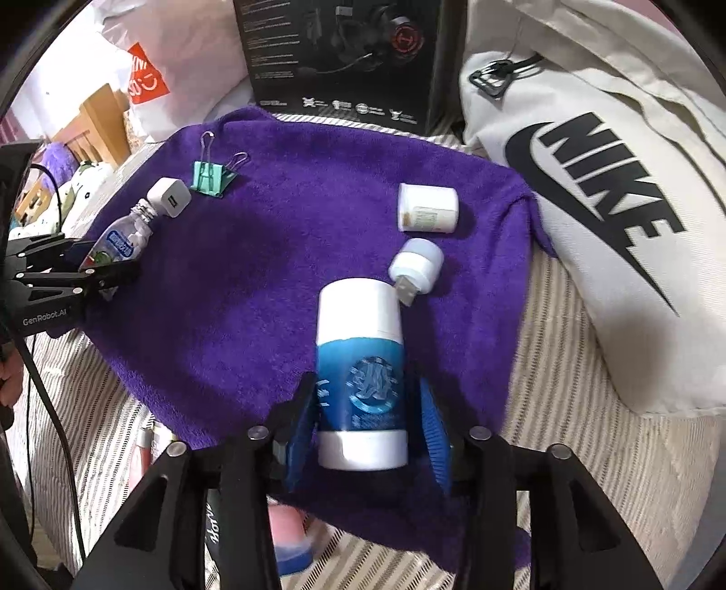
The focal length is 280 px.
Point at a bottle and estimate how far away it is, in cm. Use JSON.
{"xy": [361, 431], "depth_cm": 9.0}
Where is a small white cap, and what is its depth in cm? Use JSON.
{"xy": [170, 195], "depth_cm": 17.1}
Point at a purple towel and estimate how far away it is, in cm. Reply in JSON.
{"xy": [210, 339], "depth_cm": 14.1}
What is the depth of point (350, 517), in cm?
8.9
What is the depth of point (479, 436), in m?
0.072
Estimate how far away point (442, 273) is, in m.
0.155
